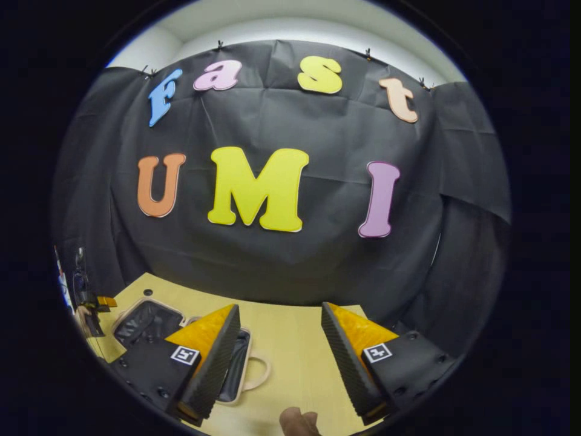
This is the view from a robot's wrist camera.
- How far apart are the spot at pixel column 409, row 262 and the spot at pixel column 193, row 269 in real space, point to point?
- 98.6 centimeters.
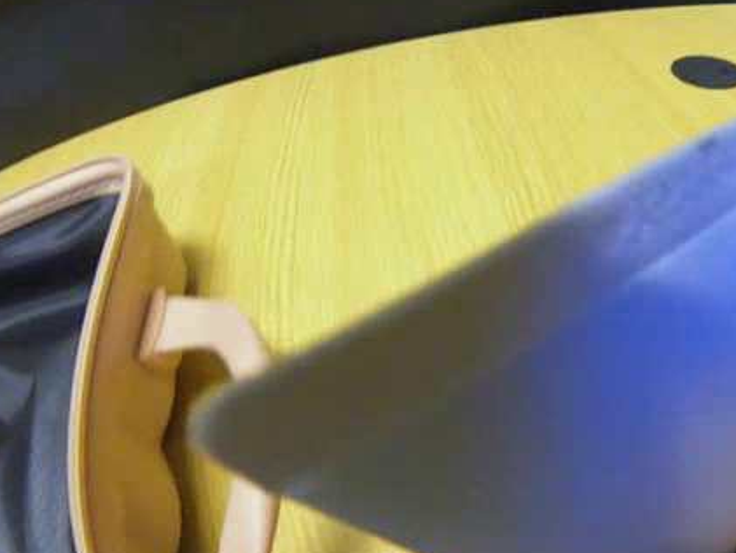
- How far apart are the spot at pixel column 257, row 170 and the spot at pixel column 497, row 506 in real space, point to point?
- 30.1 centimeters.
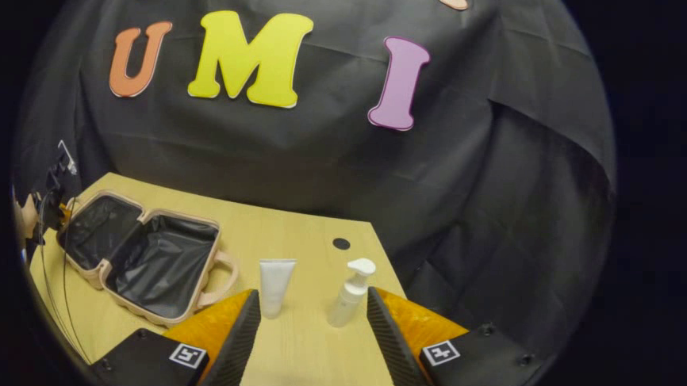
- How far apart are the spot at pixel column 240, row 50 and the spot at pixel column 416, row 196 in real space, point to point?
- 81.8 centimeters.
